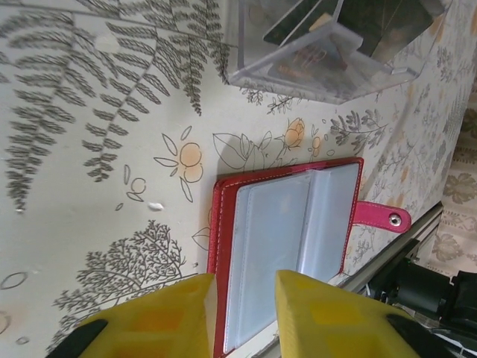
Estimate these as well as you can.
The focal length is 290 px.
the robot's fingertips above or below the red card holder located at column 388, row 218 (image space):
Below.
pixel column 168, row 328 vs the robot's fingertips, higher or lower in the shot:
Lower.
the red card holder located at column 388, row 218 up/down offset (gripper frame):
Down by 2.6 inches.
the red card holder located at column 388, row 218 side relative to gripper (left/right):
Right.
